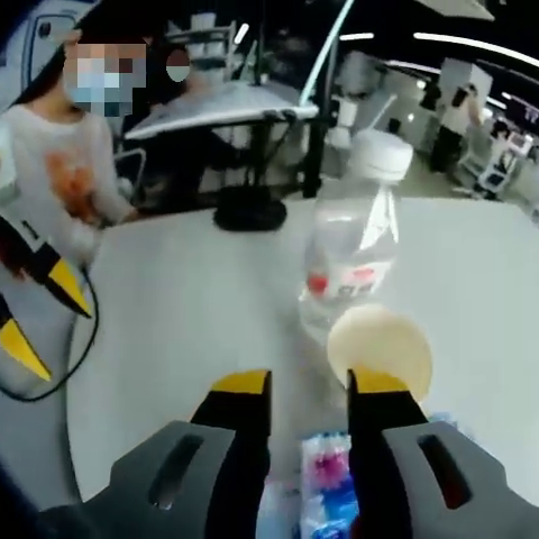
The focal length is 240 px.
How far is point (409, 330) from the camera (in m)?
0.140
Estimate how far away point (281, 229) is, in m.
0.318
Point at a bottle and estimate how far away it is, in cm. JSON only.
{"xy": [352, 247], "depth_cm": 12.8}
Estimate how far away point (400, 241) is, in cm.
33.1
